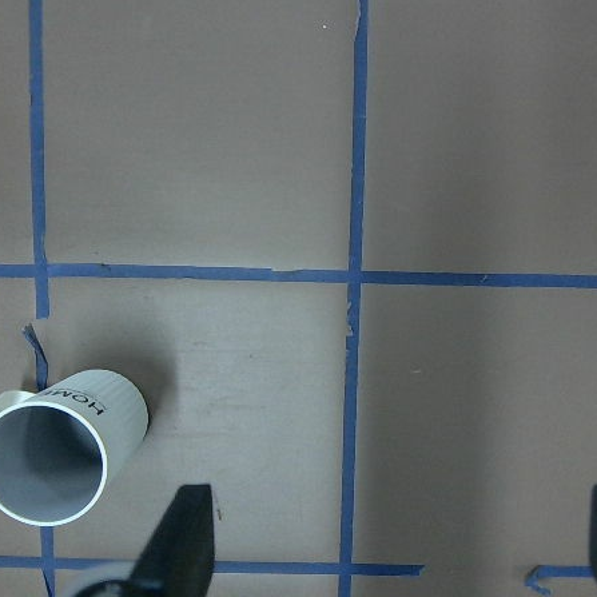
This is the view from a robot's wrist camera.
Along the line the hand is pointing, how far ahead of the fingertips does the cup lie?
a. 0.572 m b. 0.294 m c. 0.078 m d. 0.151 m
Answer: b
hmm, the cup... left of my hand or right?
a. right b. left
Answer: b
